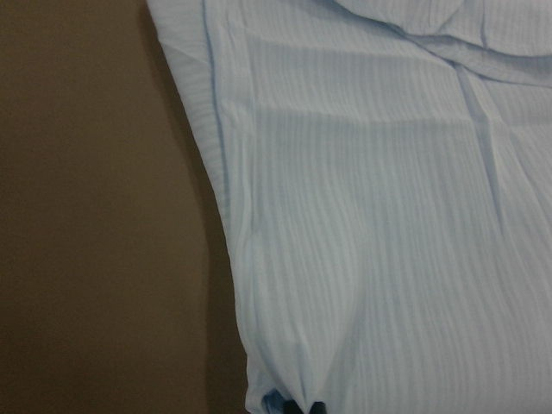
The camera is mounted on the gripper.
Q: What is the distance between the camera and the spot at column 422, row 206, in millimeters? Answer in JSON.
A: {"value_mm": 230}
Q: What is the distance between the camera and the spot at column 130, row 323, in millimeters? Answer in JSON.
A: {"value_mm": 182}
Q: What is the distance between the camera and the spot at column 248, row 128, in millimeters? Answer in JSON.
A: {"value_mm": 213}
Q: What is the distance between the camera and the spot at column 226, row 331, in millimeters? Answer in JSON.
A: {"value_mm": 188}
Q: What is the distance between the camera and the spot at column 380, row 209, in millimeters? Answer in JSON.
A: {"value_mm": 224}
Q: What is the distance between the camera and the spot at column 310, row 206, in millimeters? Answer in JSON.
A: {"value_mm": 206}
